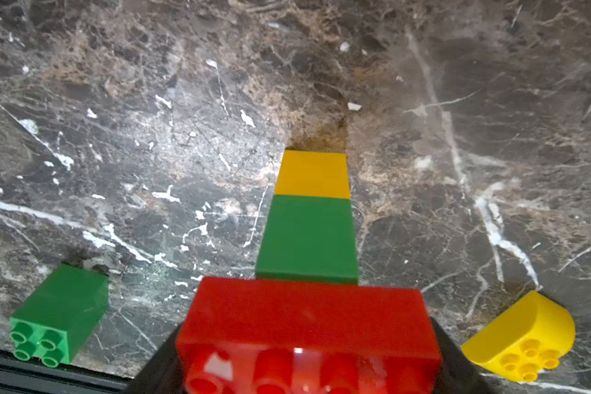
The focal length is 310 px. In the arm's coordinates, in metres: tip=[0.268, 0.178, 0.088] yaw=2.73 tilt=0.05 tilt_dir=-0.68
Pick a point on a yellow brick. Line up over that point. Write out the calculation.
Yellow brick: pixel (313, 173)
Where the gripper would land: (309, 336)
Error right in the image ≈ -0.002 m
Error up in the image ≈ 0.021 m
Image right, in the arm's axes = (cos(yaw), sin(yaw)) = (cos(2.73), sin(2.73)) = (-0.916, 0.400)
Image up, in the arm's axes = (-sin(yaw), cos(yaw)) = (-0.400, -0.916)
Move = error right * image right + error up * image up = -0.002 * (-0.916, 0.400) + 0.021 * (-0.400, -0.916) = (-0.007, -0.020) m
Goal = tip + move = (0.268, 0.178) + (-0.007, -0.020) = (0.261, 0.158) m
Length of the move = sqrt((-0.007)^2 + (-0.020)^2) = 0.021 m
Lined up before moving (within 0.02 m)? 0.021 >= 0.02, so no
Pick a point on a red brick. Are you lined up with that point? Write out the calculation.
Red brick: pixel (309, 330)
Where the gripper would land: (309, 336)
Error right in the image ≈ 0.000 m
Error up in the image ≈ 0.020 m
Image right, in the arm's axes = (cos(yaw), sin(yaw)) = (cos(2.73), sin(2.73)) = (-0.916, 0.400)
Image up, in the arm's axes = (-sin(yaw), cos(yaw)) = (-0.400, -0.916)
Move = error right * image right + error up * image up = 0.000 * (-0.916, 0.400) + 0.020 * (-0.400, -0.916) = (-0.008, -0.018) m
Goal = tip + move = (0.268, 0.178) + (-0.008, -0.018) = (0.260, 0.160) m
Length of the move = sqrt((-0.008)^2 + (-0.018)^2) = 0.01970 m
Lined up (within 0.02 m)? 0.01970 < 0.02, so yes
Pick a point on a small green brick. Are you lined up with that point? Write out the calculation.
Small green brick: pixel (58, 313)
Where the gripper would land: (309, 336)
Error right in the image ≈ -0.150 m
Error up in the image ≈ -0.067 m, ignoring height (the point only appears above the landing spot because of the viewpoint)
Image right, in the arm's axes = (cos(yaw), sin(yaw)) = (cos(2.73), sin(2.73)) = (-0.916, 0.400)
Image up, in the arm's axes = (-sin(yaw), cos(yaw)) = (-0.400, -0.916)
Move = error right * image right + error up * image up = -0.150 * (-0.916, 0.400) + (-0.067) * (-0.400, -0.916) = (0.164, 0.001) m
Goal = tip + move = (0.268, 0.178) + (0.164, 0.001) = (0.432, 0.179) m
Length of the move = sqrt(0.164^2 + 0.001^2) = 0.164 m
Lined up (within 0.02 m)? 0.164 >= 0.02, so no
